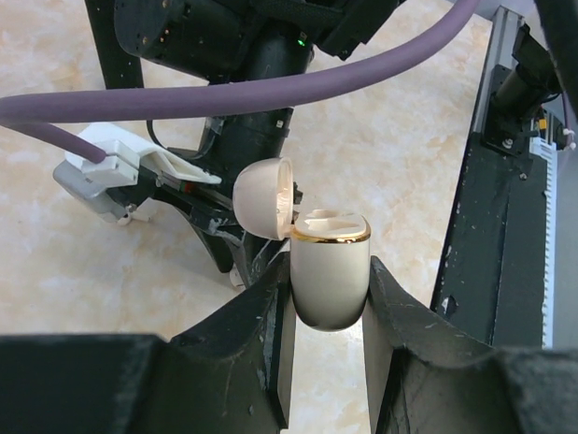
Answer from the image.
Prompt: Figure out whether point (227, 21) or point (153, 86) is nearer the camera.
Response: point (227, 21)

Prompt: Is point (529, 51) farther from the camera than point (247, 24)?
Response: yep

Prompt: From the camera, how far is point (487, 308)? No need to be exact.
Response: roughly 399 millimetres

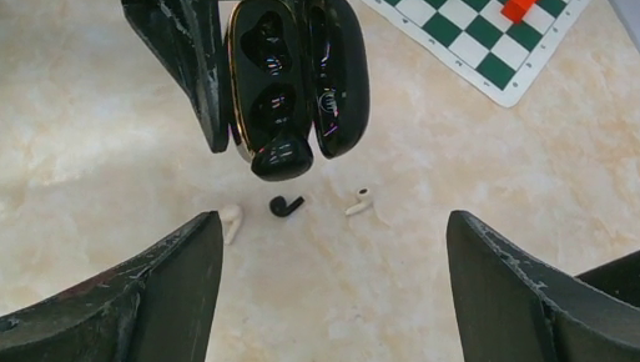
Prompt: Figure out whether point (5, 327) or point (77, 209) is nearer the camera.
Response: point (5, 327)

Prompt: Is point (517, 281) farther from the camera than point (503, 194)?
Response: nope

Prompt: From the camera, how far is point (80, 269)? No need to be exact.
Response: roughly 414 millimetres

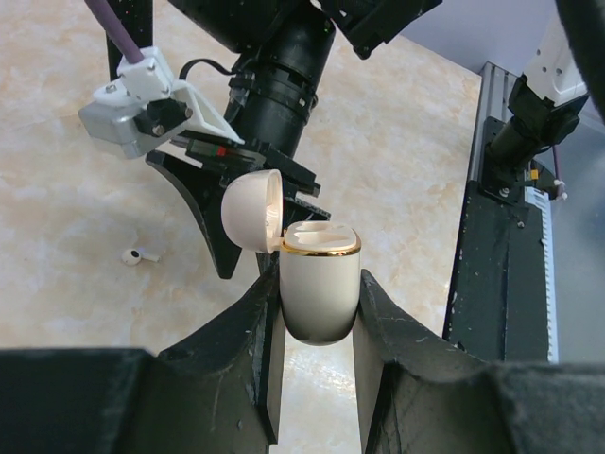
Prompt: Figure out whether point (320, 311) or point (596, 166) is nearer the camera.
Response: point (320, 311)

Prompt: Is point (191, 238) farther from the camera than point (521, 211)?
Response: nope

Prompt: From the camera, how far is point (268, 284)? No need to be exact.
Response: roughly 123 millimetres

